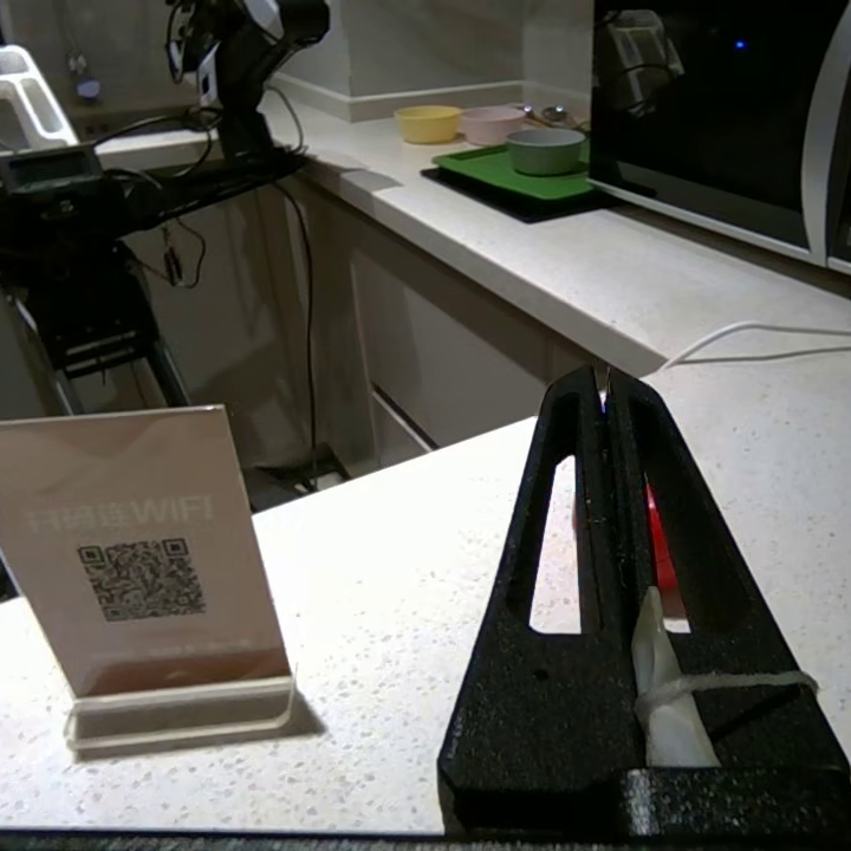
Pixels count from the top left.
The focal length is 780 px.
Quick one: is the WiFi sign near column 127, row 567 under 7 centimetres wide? no
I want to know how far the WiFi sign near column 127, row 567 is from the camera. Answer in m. 0.324 metres
